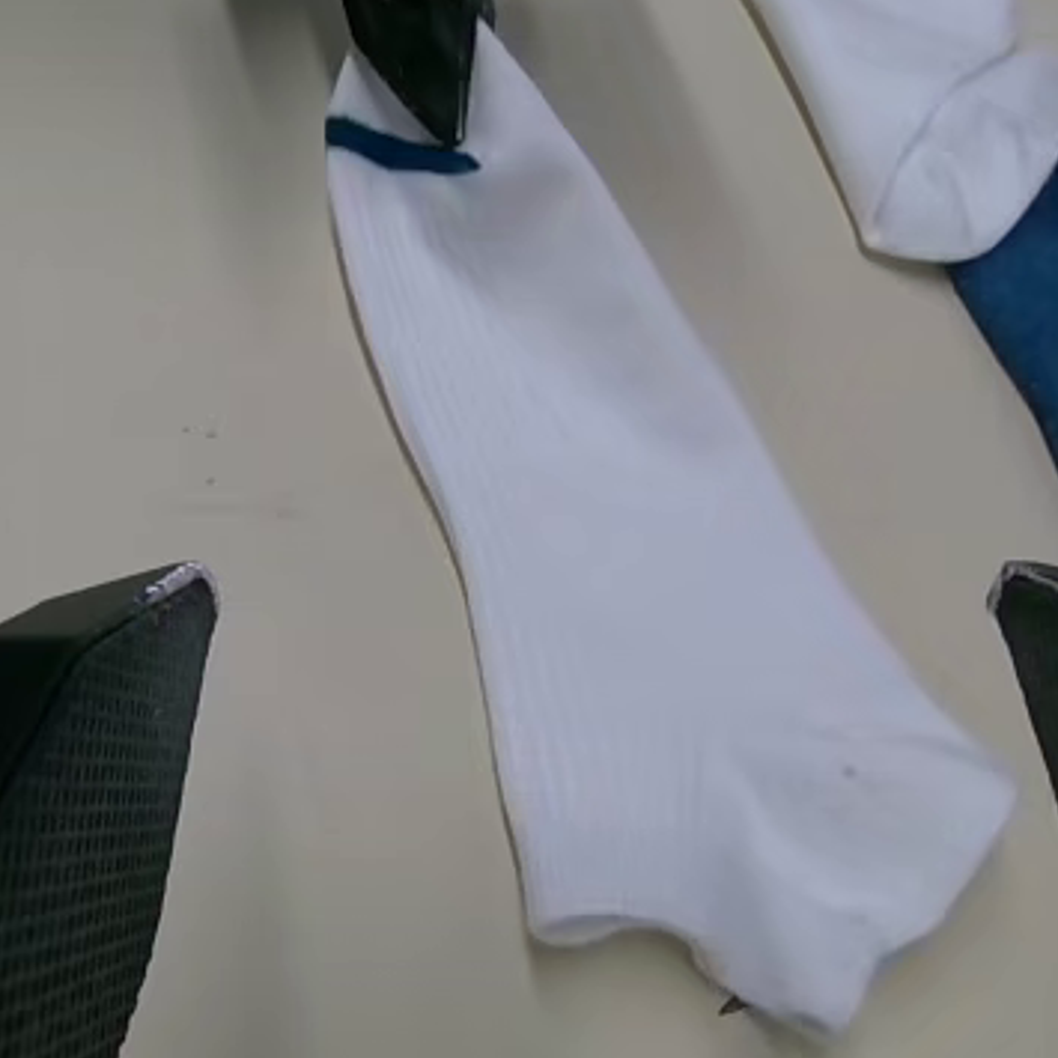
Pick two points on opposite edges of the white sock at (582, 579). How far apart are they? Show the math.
Actual span ≈ 18.8 cm
Edge pixels: (334, 211), (862, 994)
Span in the image = √((862 − 334)² + (994 − 211)²) = 944 px
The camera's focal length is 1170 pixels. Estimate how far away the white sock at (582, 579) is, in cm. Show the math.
Distance from the camera = focal length × actual span / span in the image = 1170 × 18.8 / 944 = 23.3 cm
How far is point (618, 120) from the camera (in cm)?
30.4
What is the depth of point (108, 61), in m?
0.27
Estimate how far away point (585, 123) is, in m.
0.30
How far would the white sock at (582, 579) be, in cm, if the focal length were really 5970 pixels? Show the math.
Distance from the camera = focal length × actual span / span in the image = 5970 × 18.8 / 944 = 118.9 cm
